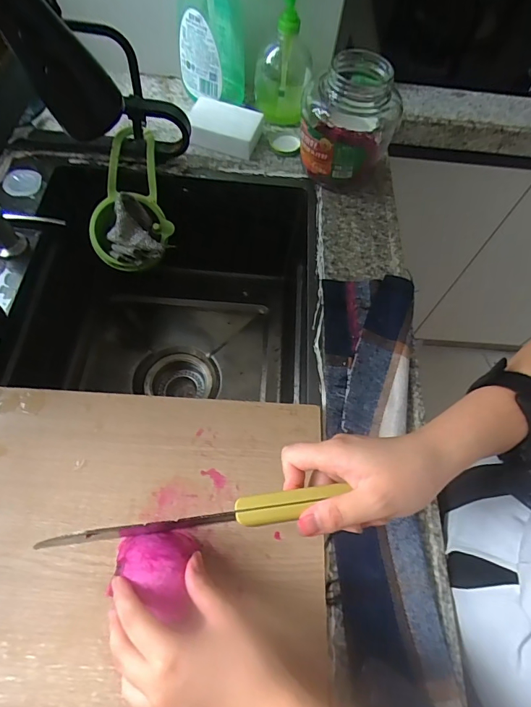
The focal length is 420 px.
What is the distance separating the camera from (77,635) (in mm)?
333

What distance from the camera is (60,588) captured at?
34.6 centimetres

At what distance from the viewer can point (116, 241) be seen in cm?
59.2

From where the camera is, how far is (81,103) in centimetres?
26.7

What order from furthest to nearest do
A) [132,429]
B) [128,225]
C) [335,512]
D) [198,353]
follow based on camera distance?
[198,353]
[128,225]
[132,429]
[335,512]

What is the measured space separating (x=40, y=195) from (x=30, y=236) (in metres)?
0.059

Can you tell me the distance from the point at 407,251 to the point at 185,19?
0.726 metres

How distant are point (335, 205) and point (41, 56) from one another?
416mm

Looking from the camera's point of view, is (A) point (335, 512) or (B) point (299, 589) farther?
(B) point (299, 589)

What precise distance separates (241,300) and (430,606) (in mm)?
529

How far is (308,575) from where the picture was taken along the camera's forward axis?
1.193 feet

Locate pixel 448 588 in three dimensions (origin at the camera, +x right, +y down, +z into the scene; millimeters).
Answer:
(163, 210, 370)

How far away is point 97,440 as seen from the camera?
403 mm

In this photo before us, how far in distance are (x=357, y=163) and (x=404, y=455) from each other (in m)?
0.422

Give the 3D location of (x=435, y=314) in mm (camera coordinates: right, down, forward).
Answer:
(538, -125, 1312)

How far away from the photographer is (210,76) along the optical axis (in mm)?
609

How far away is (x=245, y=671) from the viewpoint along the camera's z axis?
0.849 ft

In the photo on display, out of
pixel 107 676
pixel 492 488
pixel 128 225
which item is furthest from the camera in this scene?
pixel 128 225

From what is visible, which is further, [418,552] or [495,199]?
[495,199]

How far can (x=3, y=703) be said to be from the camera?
0.310 meters

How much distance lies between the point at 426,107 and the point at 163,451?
2.367ft

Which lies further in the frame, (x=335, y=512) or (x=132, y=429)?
(x=132, y=429)

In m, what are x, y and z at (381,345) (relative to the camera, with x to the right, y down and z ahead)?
(0.133, -0.009, 0.475)
